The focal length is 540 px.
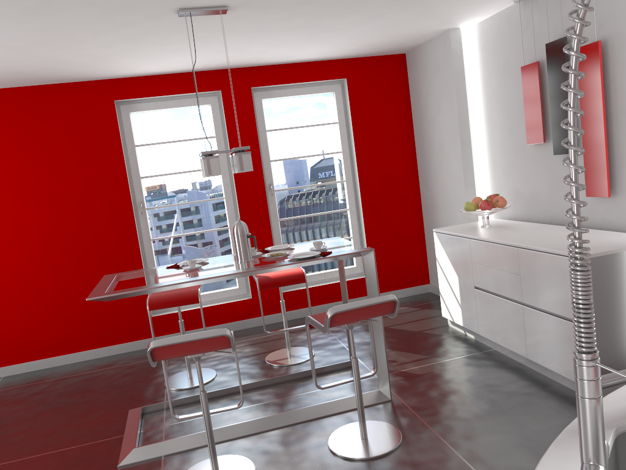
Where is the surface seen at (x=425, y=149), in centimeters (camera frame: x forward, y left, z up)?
(566, -117, 89)

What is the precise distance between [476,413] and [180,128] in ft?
12.4

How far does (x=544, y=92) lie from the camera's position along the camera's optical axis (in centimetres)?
408

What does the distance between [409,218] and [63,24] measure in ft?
12.6

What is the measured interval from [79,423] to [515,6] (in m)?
4.50

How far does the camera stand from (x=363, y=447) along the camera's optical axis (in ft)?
9.70

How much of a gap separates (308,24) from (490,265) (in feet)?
7.32

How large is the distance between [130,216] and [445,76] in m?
3.26

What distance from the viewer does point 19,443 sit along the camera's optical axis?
360cm

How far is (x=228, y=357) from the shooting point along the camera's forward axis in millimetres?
4755

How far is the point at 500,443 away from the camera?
9.30 ft

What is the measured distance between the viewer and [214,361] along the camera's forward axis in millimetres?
4693

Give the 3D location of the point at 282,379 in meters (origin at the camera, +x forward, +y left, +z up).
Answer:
(4.04, 0.23, -1.08)

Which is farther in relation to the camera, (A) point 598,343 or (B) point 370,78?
(B) point 370,78

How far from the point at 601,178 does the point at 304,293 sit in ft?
10.1

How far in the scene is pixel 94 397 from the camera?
4238 mm

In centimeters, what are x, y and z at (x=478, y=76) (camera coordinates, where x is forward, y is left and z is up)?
(488, -149, 142)

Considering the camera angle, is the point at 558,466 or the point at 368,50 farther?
the point at 368,50

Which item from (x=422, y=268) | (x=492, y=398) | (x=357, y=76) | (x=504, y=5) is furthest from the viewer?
(x=422, y=268)

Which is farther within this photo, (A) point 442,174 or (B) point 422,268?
(B) point 422,268

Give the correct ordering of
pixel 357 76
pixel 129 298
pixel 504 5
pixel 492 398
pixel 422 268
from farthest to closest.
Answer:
pixel 422 268, pixel 357 76, pixel 129 298, pixel 504 5, pixel 492 398

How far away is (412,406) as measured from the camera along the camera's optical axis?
339cm

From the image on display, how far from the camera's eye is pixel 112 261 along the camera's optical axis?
205 inches
